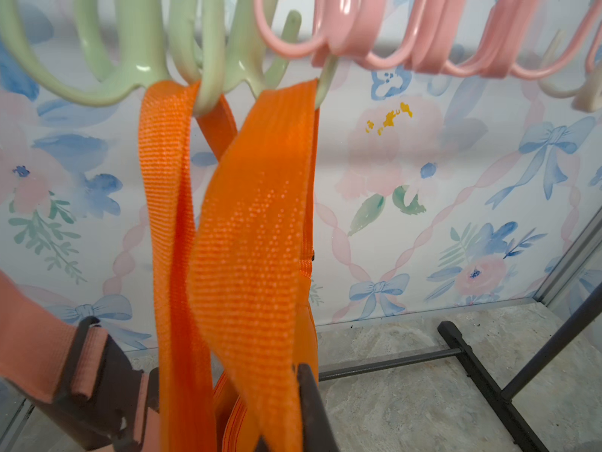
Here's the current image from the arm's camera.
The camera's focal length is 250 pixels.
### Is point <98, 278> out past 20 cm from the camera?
yes

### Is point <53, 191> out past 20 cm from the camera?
yes

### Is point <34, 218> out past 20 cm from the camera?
yes

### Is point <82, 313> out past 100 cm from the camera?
no

